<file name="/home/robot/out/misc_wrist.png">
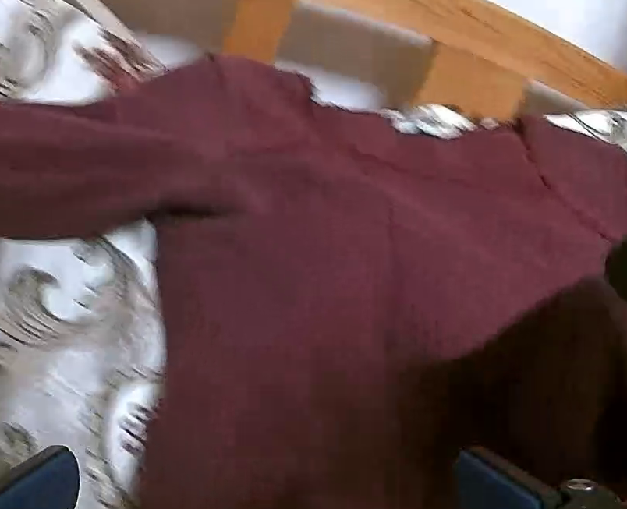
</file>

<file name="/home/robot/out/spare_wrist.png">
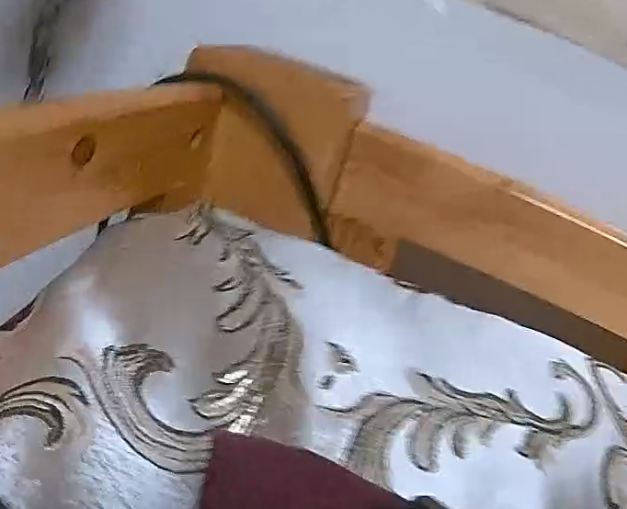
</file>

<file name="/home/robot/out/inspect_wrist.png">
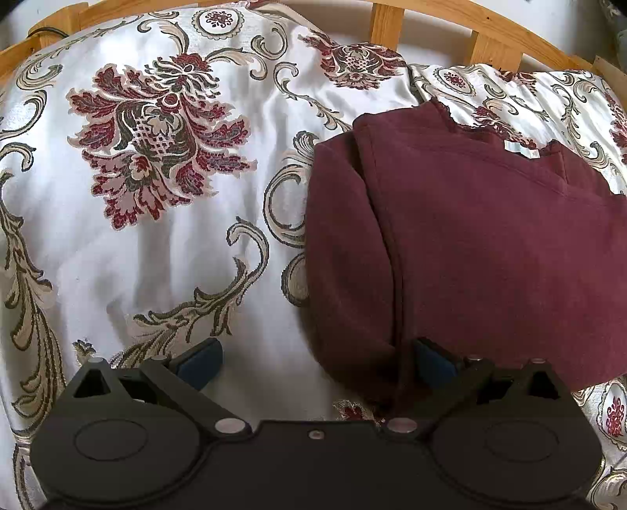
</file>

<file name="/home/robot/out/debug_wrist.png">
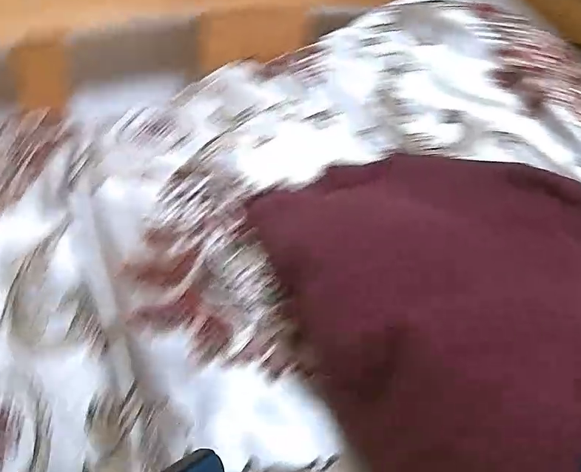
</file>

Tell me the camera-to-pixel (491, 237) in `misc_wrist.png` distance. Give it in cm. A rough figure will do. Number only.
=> 39
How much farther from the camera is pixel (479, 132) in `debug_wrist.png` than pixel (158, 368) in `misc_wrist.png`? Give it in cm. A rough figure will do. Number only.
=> 19
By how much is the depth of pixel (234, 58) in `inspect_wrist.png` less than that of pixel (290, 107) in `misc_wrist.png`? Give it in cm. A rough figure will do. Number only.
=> 18
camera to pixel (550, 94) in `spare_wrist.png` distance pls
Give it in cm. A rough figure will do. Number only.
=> 42
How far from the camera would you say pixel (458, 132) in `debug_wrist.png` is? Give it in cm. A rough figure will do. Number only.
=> 45
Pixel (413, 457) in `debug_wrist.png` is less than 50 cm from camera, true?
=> Yes
